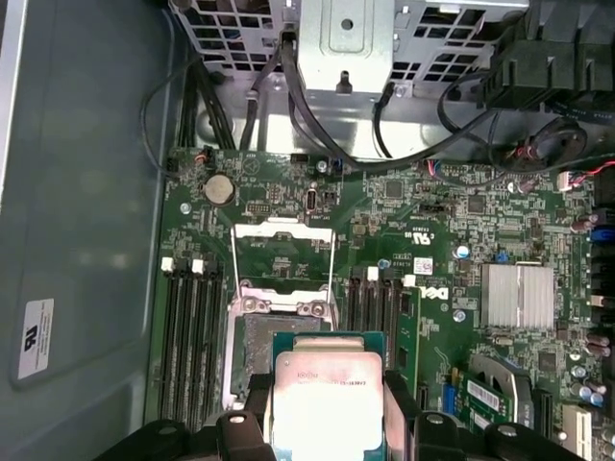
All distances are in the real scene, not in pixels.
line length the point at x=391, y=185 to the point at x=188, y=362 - 0.186 meters
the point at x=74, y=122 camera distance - 0.162 meters
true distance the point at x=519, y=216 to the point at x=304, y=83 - 0.180 meters
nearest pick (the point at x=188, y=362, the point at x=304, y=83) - The point at x=304, y=83
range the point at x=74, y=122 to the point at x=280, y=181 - 0.136 meters
